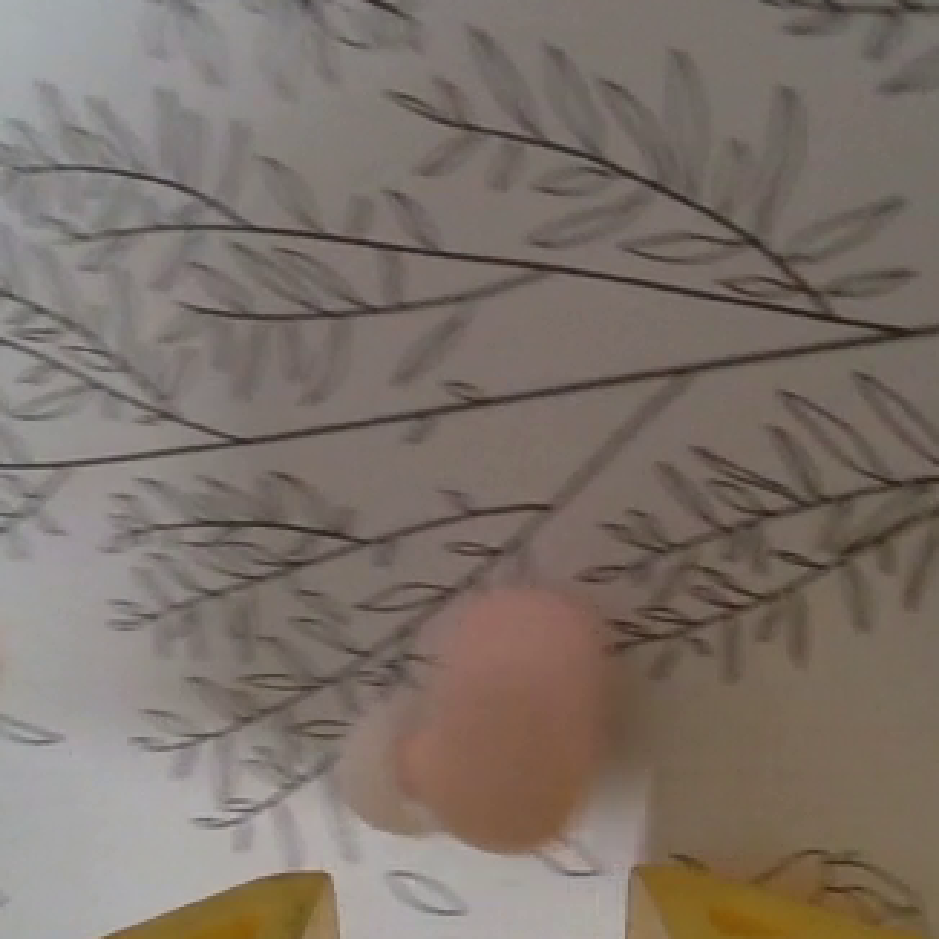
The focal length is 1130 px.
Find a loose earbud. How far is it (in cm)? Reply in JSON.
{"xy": [505, 715], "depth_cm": 9.7}
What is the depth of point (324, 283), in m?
0.097
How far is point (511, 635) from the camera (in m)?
0.096
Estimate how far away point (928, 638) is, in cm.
8.5
